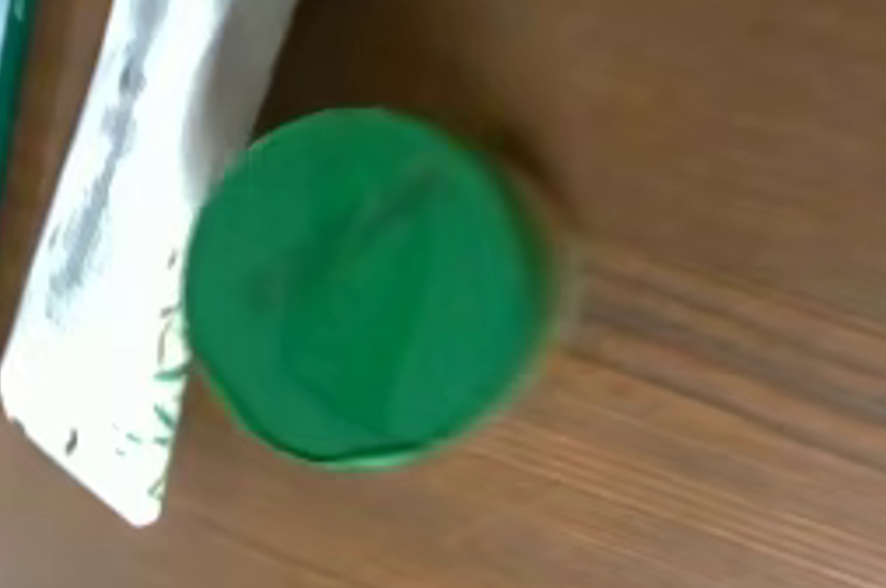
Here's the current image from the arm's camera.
To grasp the green round lid @ (372, 264), what opening width is needed? Use meters.
0.067
Where along the depth axis is the green round lid @ (372, 264), counting from the camera? Use meters.
0.205
